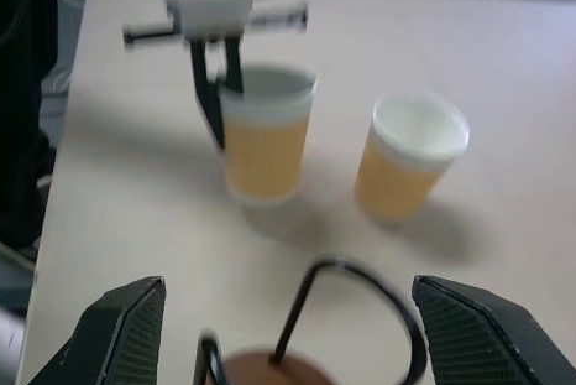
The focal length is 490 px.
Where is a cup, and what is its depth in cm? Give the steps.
Position in the image: (417, 135)
Edges: (396, 220), (428, 96)
Apparent size = √((428 − 396)² + (220 − 96)²) = 128 px
Real size ≈ 9.8 cm
Distance = focal length × real size / apparent size = 490 × 9.8 / 128 = 37.5 cm
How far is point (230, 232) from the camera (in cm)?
37.0
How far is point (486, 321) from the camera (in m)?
0.08
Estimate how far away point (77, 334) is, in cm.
7.4
